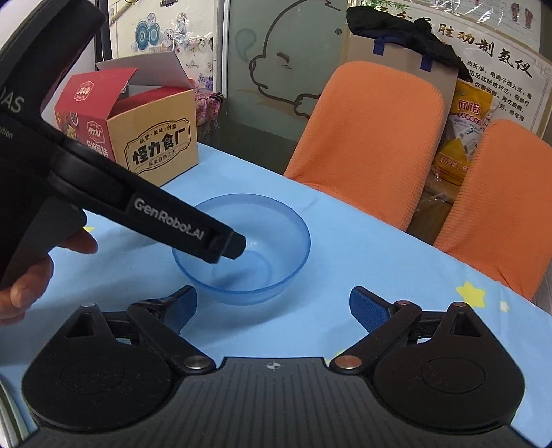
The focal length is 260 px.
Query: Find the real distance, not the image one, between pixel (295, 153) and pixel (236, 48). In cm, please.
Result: 101
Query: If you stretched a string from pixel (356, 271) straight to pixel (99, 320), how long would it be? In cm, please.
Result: 20
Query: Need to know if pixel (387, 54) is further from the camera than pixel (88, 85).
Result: Yes.
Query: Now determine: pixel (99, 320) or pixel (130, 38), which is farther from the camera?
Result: pixel (130, 38)
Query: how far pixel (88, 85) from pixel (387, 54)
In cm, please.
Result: 86
